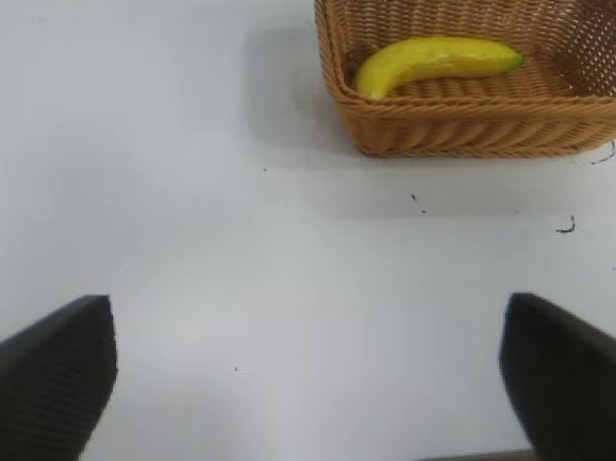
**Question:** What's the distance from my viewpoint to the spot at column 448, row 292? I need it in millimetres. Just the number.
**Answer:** 338

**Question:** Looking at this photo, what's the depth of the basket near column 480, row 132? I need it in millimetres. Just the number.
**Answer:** 358

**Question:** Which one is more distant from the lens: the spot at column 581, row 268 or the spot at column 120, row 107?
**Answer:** spot at column 120, row 107

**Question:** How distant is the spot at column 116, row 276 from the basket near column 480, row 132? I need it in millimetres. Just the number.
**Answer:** 247

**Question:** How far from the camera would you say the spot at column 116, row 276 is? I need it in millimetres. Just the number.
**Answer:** 333

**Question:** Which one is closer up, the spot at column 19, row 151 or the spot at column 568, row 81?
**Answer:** spot at column 19, row 151

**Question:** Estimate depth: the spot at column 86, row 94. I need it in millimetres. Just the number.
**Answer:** 420

